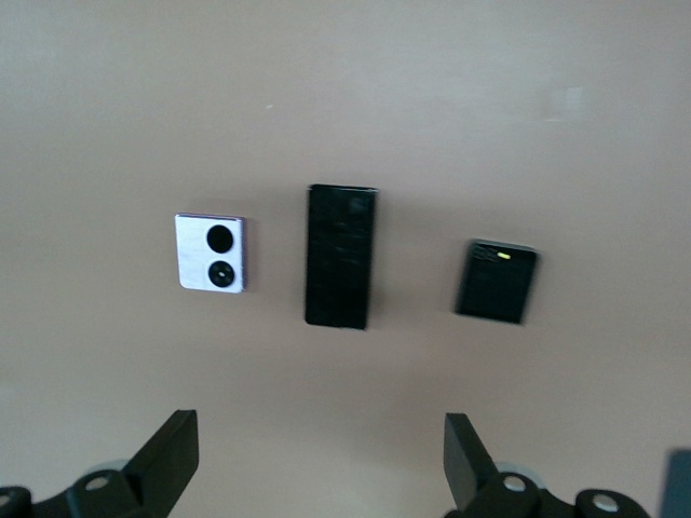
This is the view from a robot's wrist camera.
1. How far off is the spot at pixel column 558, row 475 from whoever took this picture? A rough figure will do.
Approx. 498 millimetres
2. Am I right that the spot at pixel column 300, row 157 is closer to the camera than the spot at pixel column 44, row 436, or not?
Yes
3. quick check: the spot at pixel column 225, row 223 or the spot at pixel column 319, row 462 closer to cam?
The spot at pixel column 225, row 223
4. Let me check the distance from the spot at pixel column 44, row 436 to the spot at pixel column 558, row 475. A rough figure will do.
Approx. 681 millimetres
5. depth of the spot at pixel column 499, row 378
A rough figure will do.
Approx. 471 millimetres
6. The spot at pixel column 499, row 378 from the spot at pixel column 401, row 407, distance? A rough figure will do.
Approx. 118 millimetres
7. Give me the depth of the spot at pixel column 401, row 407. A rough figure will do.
Approx. 497 millimetres
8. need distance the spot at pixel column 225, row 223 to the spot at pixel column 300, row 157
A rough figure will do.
Approx. 107 millimetres
